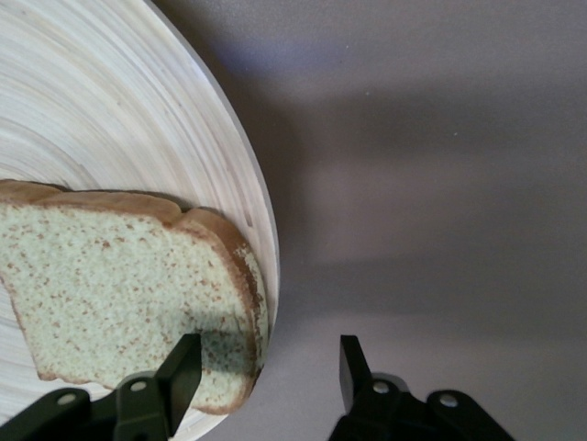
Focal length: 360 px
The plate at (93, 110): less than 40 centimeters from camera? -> Yes
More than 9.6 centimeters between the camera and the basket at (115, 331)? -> No basket in view, so I can't say.
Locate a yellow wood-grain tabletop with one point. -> I don't see a yellow wood-grain tabletop.
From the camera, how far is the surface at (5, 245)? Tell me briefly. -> The camera is separated from the surface at (5, 245) by 16.8 centimeters.
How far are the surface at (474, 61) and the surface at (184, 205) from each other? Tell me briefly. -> A string stretched from the surface at (474, 61) to the surface at (184, 205) would measure 13.9 centimeters.
